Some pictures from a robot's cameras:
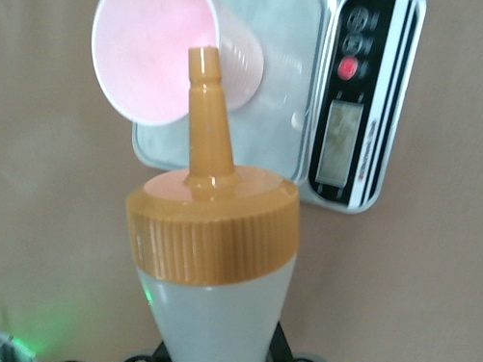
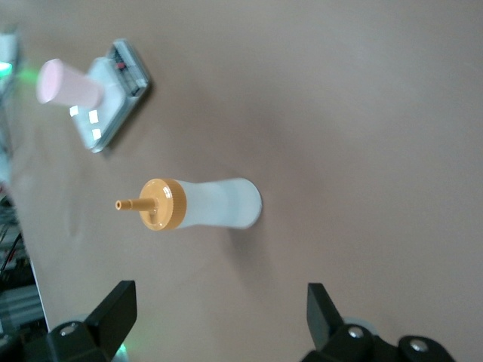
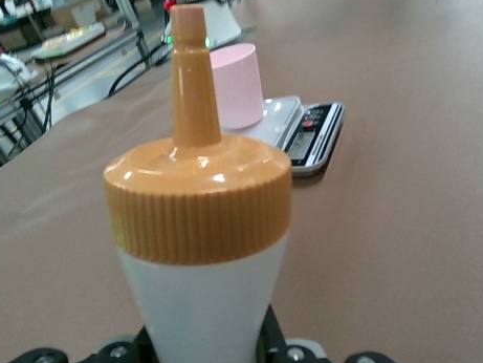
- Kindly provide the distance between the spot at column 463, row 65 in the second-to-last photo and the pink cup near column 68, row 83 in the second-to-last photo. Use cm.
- 57.2 centimetres.
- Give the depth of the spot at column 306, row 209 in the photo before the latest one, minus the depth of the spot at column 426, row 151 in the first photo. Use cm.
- 11.6 centimetres.
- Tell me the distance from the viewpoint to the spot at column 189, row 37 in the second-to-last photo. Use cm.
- 50.3 centimetres.
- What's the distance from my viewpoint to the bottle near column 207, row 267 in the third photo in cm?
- 8.7 centimetres.
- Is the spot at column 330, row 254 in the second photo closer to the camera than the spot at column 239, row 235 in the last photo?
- No.
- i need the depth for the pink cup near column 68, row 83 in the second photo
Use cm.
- 50.7 centimetres.
